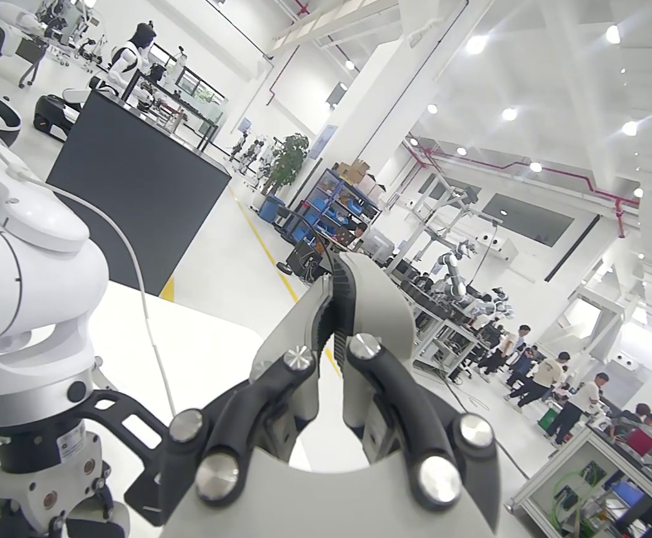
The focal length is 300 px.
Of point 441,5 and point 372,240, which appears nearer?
point 441,5

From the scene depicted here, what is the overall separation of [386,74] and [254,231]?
3.32 m

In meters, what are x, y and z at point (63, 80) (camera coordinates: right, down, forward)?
(-3.870, -2.799, 4.139)

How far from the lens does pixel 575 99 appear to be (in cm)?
385.2

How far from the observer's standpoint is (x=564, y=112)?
14.461 feet

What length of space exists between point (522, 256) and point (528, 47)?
3879 mm

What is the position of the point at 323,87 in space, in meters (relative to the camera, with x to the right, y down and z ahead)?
(0.007, -4.354, 7.191)

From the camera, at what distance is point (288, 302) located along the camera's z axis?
373.0 cm

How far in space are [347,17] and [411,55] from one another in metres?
1.63

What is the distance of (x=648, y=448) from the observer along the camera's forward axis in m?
2.02

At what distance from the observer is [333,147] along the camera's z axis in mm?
4852

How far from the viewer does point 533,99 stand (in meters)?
4.68

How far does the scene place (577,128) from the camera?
4.46 meters

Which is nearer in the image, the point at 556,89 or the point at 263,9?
the point at 556,89

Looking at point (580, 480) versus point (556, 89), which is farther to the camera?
point (556, 89)

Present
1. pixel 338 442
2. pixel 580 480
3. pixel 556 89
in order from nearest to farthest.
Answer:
pixel 338 442 → pixel 580 480 → pixel 556 89

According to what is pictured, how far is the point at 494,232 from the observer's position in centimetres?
650.7

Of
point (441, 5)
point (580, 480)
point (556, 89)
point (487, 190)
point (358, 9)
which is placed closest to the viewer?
point (580, 480)

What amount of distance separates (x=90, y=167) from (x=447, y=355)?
5.34 meters

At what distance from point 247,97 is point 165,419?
813.1 centimetres

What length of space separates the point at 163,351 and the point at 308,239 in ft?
17.06

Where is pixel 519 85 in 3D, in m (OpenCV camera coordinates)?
(3.078, -2.894, 4.645)

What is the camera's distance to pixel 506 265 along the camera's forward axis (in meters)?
6.36
